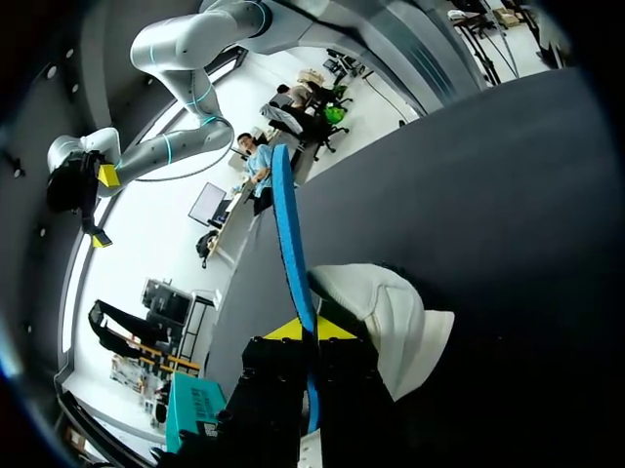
Input: Could you estimate how far the spot at (x=390, y=118) is from the camera? Tell me briefly.
Output: Relative to the camera, the spot at (x=390, y=118) sits at a depth of 1.83m.
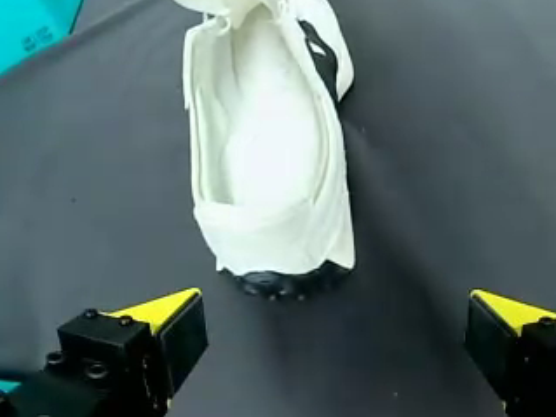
Input: Could you estimate how far the spot at (x=197, y=86) is from the camera? Tell me briefly.
Output: Relative to the camera, the spot at (x=197, y=86) sits at a depth of 0.20m.
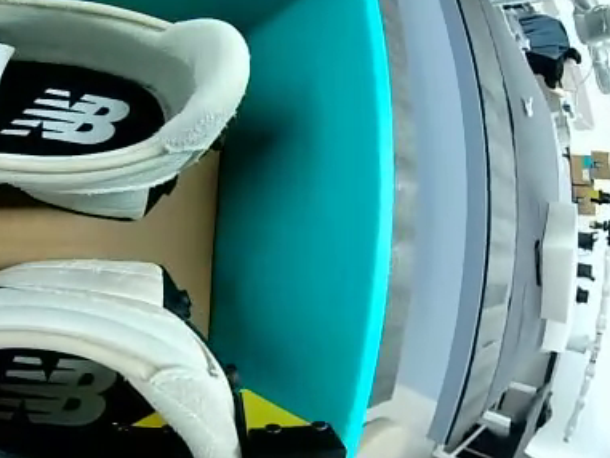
Input: Could you estimate how far the spot at (x=103, y=325) is from the camera? Tell me briefly.
Output: Relative to the camera, the spot at (x=103, y=325) sits at a depth of 0.07m.
